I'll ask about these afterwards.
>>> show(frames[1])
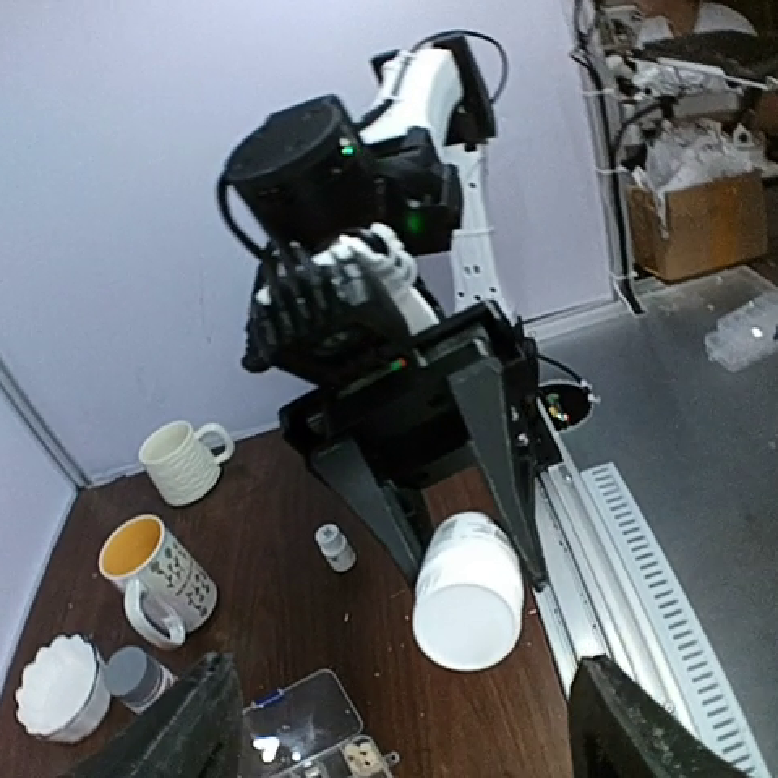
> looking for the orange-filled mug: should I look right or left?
Left.
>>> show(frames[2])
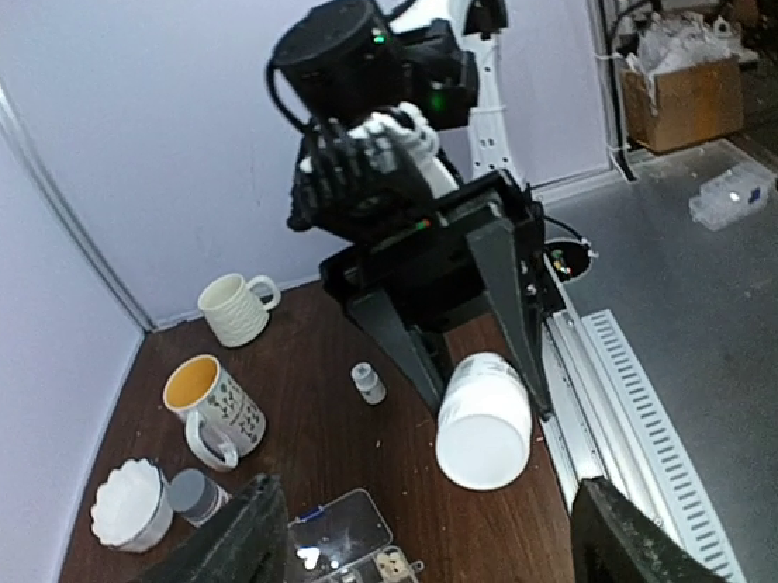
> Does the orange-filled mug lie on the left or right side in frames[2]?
Left.
